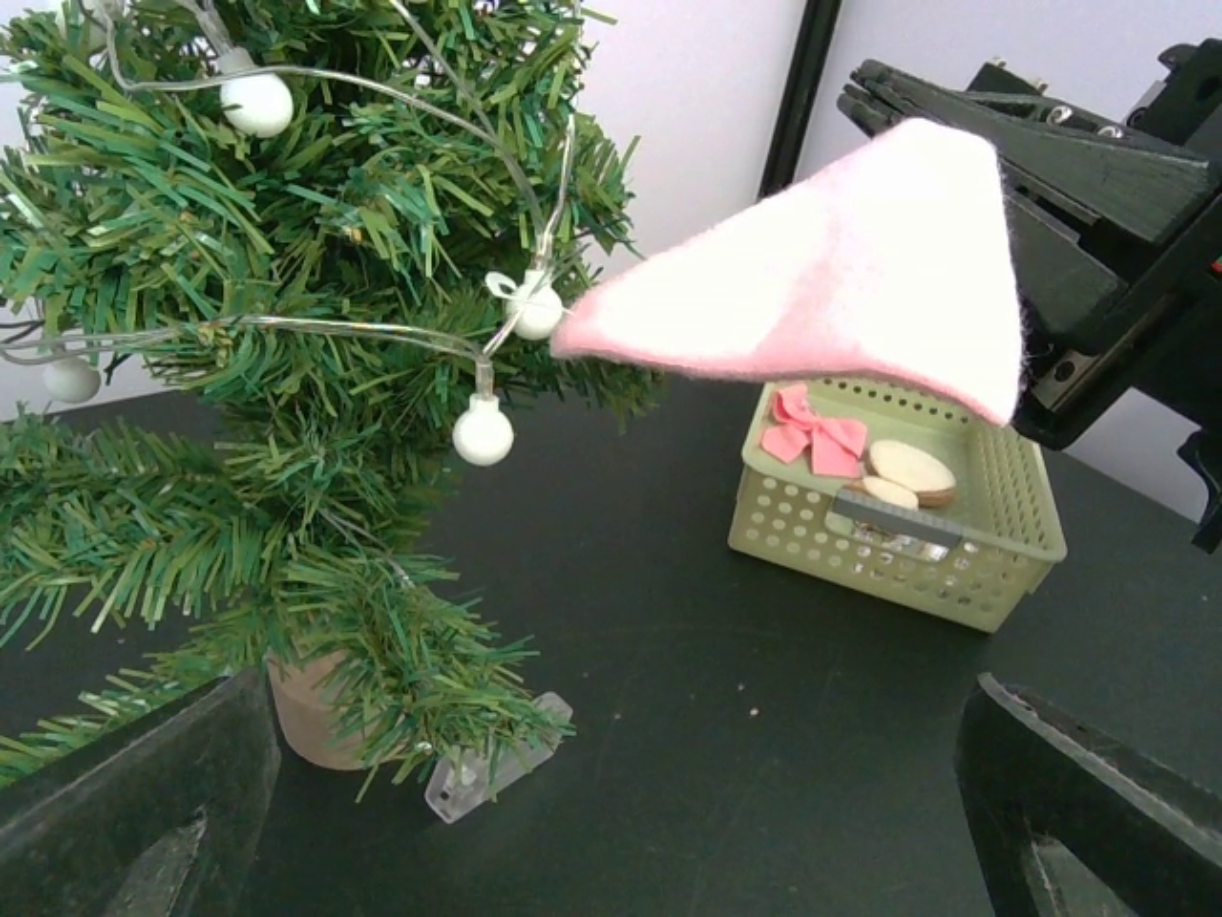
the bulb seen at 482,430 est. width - 1.5 centimetres
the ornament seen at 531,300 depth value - 19.8 centimetres
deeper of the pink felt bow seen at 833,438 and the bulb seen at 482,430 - the pink felt bow
